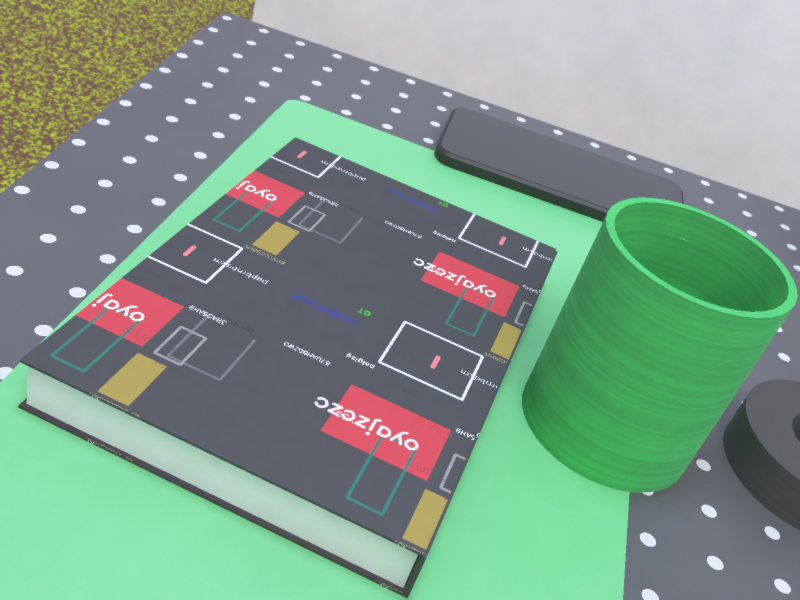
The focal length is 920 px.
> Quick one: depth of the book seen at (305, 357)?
about 310 millimetres
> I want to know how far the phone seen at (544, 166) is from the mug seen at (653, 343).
about 232 millimetres
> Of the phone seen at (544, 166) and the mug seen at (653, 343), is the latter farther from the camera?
no
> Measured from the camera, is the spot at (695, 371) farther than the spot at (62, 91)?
no
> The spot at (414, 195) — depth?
about 418 millimetres
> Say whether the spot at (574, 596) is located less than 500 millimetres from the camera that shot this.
yes
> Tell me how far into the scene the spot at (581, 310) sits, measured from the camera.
about 315 millimetres
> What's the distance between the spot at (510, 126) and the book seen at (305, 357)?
about 278 millimetres
